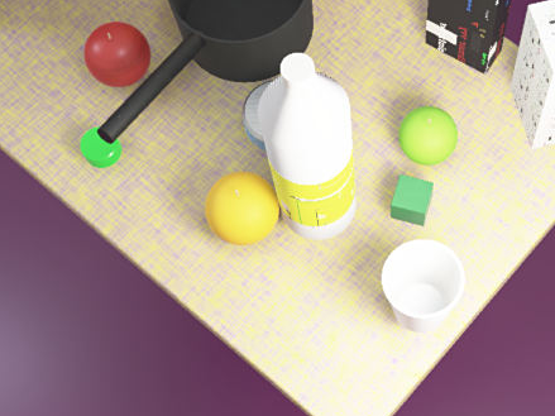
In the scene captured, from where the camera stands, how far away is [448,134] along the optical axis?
3.855 ft

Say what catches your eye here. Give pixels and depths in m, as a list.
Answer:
- cylinder [99, 149]: 1.245 m
- bottle [309, 148]: 0.985 m
- box [546, 72]: 1.080 m

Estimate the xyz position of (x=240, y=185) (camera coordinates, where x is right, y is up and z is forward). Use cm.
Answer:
(-4.0, 2.5, 115.3)

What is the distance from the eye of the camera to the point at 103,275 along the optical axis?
79.66 inches

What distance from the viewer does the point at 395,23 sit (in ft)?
4.27

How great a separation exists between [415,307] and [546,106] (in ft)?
0.87

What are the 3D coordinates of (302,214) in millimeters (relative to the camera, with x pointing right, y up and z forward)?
(27, -7, 1135)

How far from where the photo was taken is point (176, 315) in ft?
6.49

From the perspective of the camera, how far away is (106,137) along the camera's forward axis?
1.15 metres

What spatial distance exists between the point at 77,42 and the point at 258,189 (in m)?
0.34

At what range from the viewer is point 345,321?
115.9cm

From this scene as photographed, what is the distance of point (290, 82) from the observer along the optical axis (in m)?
0.93

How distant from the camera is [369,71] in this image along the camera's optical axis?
1.28 m
